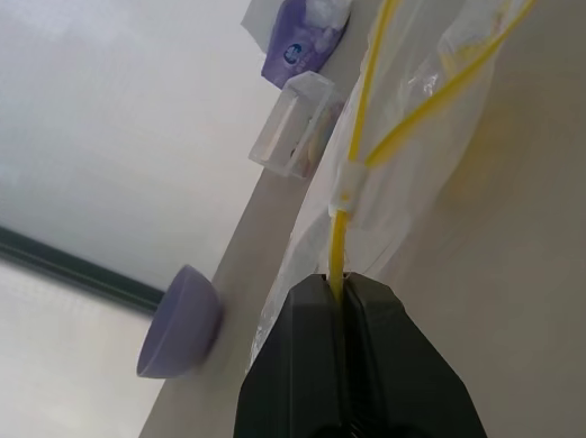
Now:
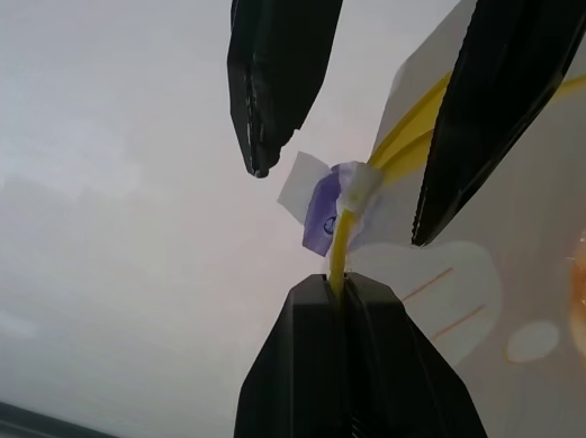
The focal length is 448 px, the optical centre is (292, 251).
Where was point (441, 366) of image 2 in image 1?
on the gripper
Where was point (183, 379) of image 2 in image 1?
[131, 209]
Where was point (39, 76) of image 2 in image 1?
out of view
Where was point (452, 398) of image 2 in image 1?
on the gripper
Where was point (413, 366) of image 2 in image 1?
on the gripper
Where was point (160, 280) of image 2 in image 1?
[110, 101]
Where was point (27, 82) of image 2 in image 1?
out of view
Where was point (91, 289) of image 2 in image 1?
[34, 101]
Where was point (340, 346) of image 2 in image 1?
on the gripper
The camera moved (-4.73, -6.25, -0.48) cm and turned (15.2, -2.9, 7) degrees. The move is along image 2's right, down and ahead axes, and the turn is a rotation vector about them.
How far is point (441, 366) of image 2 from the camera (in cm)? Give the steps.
In image 1: it moves with the camera, so can't triangulate
Estimated depth: about 6.7 cm
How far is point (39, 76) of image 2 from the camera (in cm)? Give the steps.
In image 1: out of view, so can't triangulate
Estimated depth: about 71.5 cm
